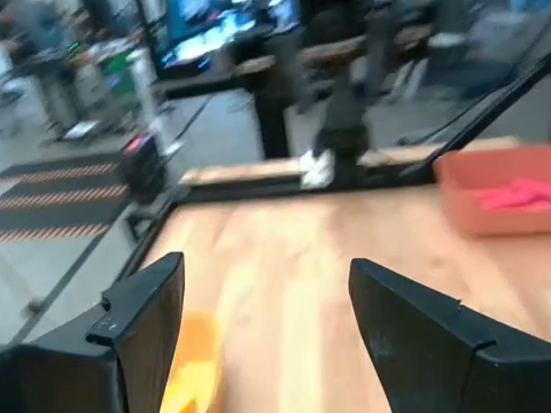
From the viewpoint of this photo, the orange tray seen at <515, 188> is 63.1 cm away.
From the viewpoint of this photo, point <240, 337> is 46.6 cm away.
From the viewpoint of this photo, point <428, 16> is 33.4 cm away.
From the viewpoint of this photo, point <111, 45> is 432.0 cm away.
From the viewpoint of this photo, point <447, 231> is 59.4 cm away.
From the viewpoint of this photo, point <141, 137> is 270.3 cm away.
